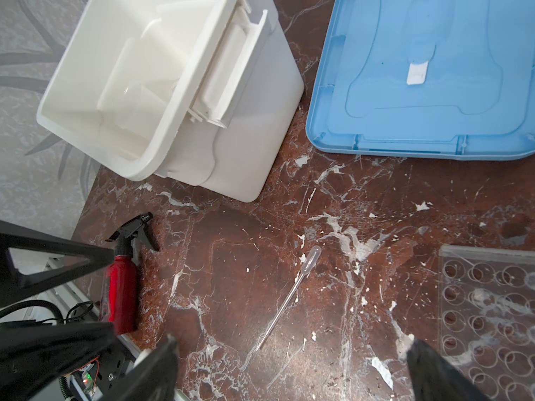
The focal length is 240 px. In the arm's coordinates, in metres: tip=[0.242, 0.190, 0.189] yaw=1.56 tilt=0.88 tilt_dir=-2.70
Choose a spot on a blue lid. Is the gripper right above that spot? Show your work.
Blue lid: at (444, 78)
Where the gripper would land: (368, 314)
Gap right in the image ~ 0.105 m
Gap up in the image ~ 0.230 m
Image right, in the arm's axes = (cos(yaw), sin(yaw)) = (cos(1.56), sin(1.56)) = (0.011, 1.000)
Image up, in the arm's axes = (-sin(yaw), cos(yaw)) = (-1.000, 0.011)
Move = gap right * image right + gap up * image up = 0.105 * (0.011, 1.000) + 0.230 * (-1.000, 0.011) = (-0.229, 0.108) m
Target = tip + move = (0.242, 0.190) + (-0.229, 0.108) = (0.013, 0.298) m
Distance to move = sqrt((-0.229)**2 + 0.108**2) = 0.253 m
Lined up (within 0.02 m)? 0.253 >= 0.02, so no
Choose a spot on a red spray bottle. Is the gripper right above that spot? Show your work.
Red spray bottle: at (118, 295)
Where the gripper would land: (368, 314)
Gap right in the image ~ -0.382 m
Gap up in the image ~ 0.017 m
Image right, in the arm's axes = (cos(yaw), sin(yaw)) = (cos(1.56), sin(1.56)) = (0.011, 1.000)
Image up, in the arm's axes = (-sin(yaw), cos(yaw)) = (-1.000, 0.011)
Move = gap right * image right + gap up * image up = -0.382 * (0.011, 1.000) + 0.017 * (-1.000, 0.011) = (-0.021, -0.382) m
Target = tip + move = (0.242, 0.190) + (-0.021, -0.382) = (0.221, -0.192) m
Distance to move = sqrt((-0.021)**2 + (-0.382)**2) = 0.383 m
Lined up (within 0.02 m)? 0.383 >= 0.02, so no
